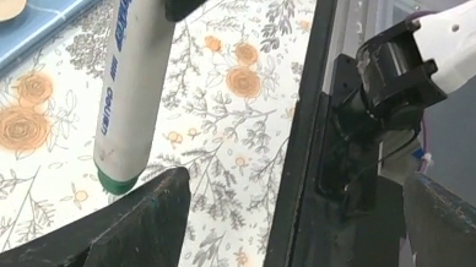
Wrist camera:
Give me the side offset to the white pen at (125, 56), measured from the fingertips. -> 0.034 m left.
